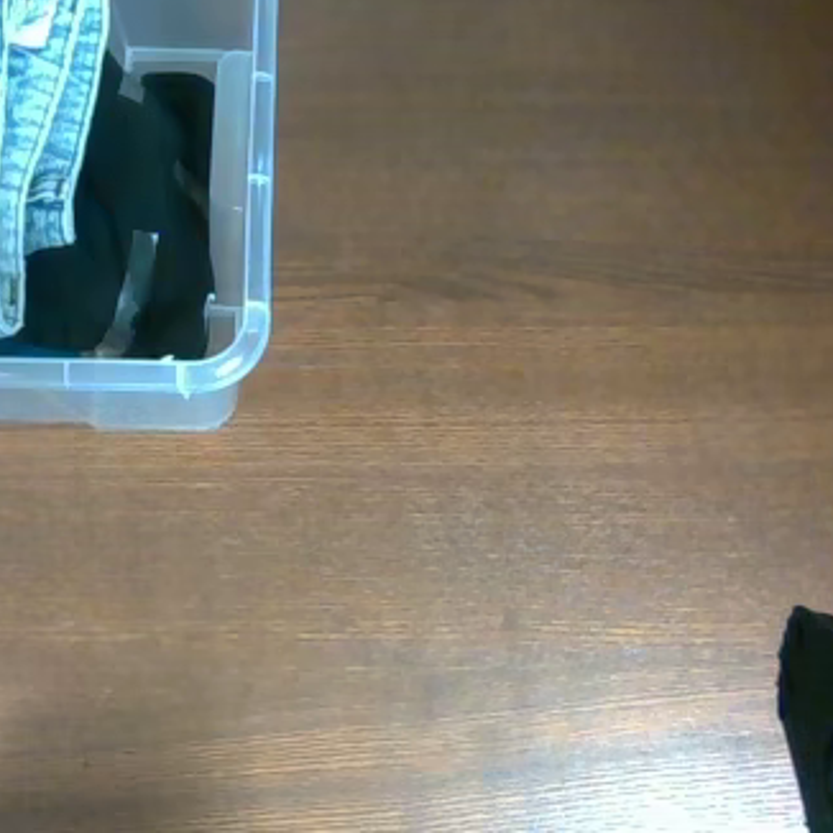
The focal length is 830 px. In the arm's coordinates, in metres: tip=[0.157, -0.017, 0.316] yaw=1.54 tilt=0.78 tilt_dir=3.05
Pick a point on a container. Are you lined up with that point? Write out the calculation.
Container: pixel (236, 361)
Going straight down, the gripper lands at: (274, 673)
Gap right in the image ≈ -0.018 m
Gap up in the image ≈ 0.109 m
Image right, in the arm's axes = (cos(yaw), sin(yaw)) = (cos(1.54), sin(1.54)) = (0.031, 1.000)
Image up, in the arm's axes = (-sin(yaw), cos(yaw)) = (-1.000, 0.031)
Move = gap right · image right + gap up · image up = -0.018 · (0.031, 1.000) + 0.109 · (-1.000, 0.031) = (-0.110, -0.015) m
Target = tip + move = (0.157, -0.017) + (-0.110, -0.015) = (0.047, -0.032) m
Length of the move = √((-0.110)² + (-0.015)²) = 0.111 m
Lined up (within 0.02 m)? 0.111 ≥ 0.02, so no
